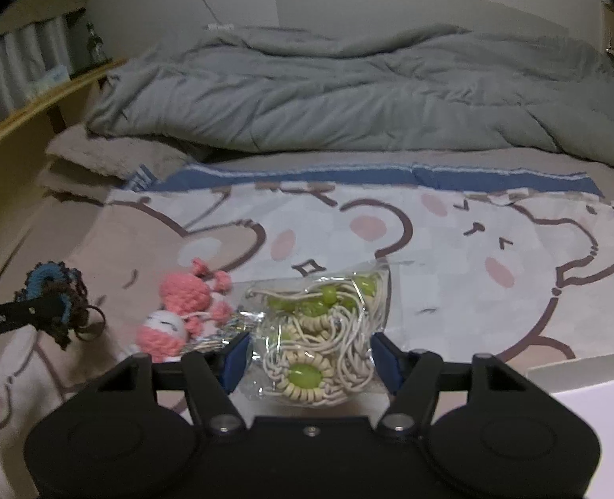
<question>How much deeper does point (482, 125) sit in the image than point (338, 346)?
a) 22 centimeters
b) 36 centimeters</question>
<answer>b</answer>
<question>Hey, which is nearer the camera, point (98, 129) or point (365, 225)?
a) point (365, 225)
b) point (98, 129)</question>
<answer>a</answer>
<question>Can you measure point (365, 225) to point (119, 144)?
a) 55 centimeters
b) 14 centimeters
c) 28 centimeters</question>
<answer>a</answer>
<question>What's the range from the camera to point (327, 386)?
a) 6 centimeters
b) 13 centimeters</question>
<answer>b</answer>
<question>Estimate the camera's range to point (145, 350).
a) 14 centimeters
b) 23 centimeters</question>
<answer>b</answer>
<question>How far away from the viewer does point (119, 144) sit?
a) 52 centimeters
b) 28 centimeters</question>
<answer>a</answer>
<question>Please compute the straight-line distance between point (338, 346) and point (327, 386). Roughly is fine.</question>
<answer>2 centimeters</answer>
